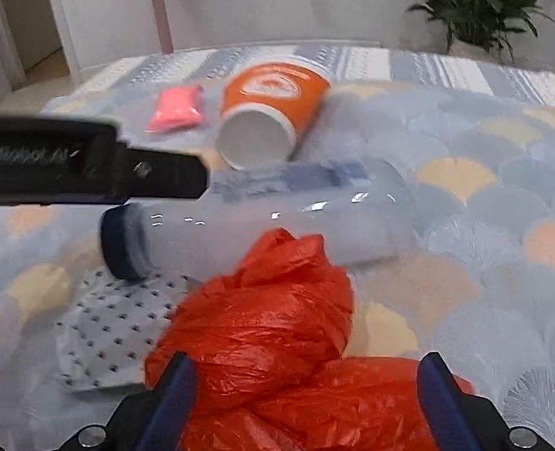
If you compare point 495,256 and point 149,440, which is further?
point 495,256

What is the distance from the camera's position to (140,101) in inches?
15.44

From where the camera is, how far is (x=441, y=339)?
165 millimetres

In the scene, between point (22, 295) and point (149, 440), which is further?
point (22, 295)

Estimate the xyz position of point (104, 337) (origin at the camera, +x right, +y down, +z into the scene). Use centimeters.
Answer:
(-8.4, 5.1, 16.6)

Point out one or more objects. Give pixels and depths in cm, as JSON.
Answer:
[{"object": "crumpled orange plastic bag", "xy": [305, 360], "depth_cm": 13.0}, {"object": "bottle", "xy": [286, 225], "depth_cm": 17.8}]

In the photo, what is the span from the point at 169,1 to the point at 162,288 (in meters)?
1.723

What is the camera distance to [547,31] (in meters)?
1.249

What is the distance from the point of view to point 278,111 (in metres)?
0.250

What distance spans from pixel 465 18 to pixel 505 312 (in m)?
1.308

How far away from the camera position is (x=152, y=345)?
0.163 meters

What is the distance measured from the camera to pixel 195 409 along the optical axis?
11.7 cm

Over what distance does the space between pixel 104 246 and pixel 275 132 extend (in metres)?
0.130

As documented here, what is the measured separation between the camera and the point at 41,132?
0.272 ft

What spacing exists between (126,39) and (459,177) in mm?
1859

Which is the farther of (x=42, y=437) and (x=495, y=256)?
(x=495, y=256)

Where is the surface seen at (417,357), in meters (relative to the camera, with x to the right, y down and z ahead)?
(0.064, 0.060, 0.160)

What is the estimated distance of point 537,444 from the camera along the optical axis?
61 mm
